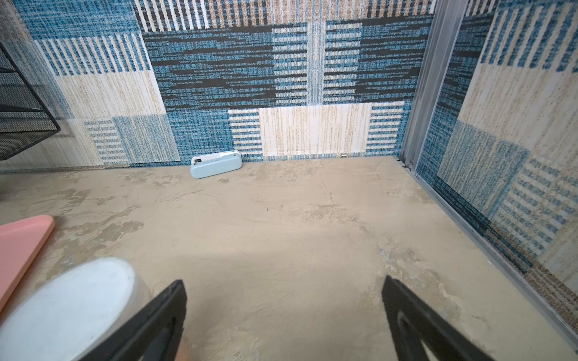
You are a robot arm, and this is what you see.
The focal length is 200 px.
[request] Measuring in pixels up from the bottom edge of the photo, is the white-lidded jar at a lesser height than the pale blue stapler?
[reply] Yes
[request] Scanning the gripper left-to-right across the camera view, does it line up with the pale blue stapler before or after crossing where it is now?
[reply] Before
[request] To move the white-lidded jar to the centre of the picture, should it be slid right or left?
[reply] Right
